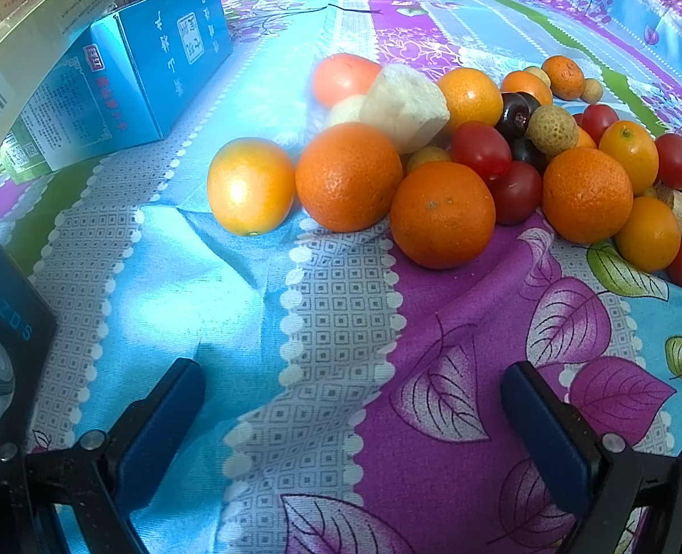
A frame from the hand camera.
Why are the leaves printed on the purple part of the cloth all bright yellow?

They aren't yellow; the leaves printed on the purple part are purple and whitish.

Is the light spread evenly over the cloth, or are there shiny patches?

There are shiny bright patches, especially on the light blue part of the cloth.

Estimate the distance between the camera and the blue carton at [145, 78]. Give it in inches.

Its depth is about 5.9 inches.

If I'm looking through this camera, how far away is the flowered cloth at [328, 307] in inches?

Close to 4.5 inches.

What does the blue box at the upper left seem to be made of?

Thin cardboard

